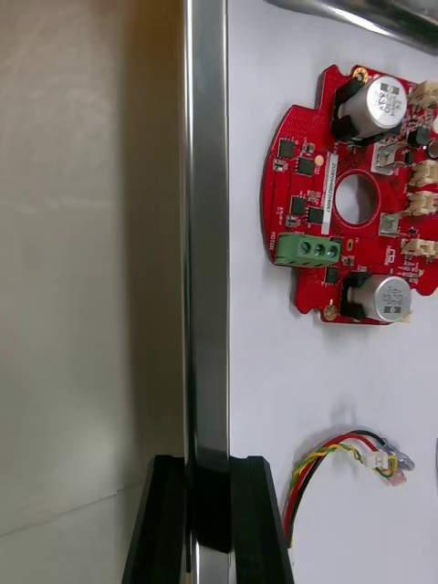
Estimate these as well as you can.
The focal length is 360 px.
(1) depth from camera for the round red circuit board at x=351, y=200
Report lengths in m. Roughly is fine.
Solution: Close to 0.15 metres.
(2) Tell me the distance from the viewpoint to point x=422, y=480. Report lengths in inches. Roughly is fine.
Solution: Roughly 8 inches.
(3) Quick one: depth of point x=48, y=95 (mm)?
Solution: 99 millimetres from the camera.
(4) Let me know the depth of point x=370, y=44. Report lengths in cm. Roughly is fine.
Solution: The depth is 15 centimetres.
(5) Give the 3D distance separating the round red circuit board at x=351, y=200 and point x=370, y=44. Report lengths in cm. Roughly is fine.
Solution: roughly 7 centimetres
